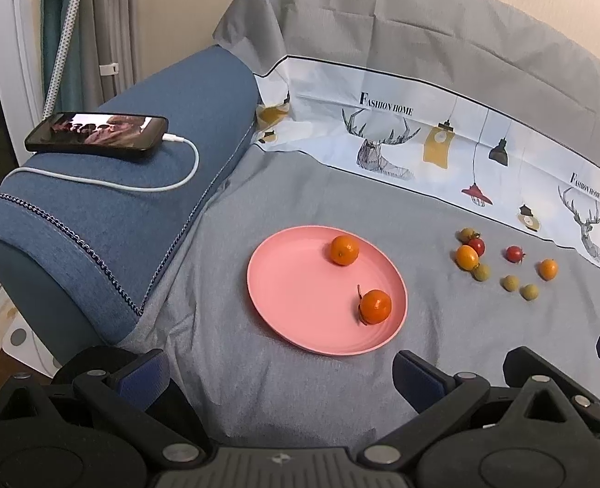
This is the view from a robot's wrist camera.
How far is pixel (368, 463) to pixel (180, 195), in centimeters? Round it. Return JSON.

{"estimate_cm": 37}

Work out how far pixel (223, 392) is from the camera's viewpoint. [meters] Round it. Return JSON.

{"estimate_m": 0.31}

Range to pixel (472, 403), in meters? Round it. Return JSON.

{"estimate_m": 0.07}

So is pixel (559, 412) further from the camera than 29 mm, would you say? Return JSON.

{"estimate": true}

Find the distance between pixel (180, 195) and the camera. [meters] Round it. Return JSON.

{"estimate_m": 0.38}

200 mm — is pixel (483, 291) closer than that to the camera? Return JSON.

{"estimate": false}

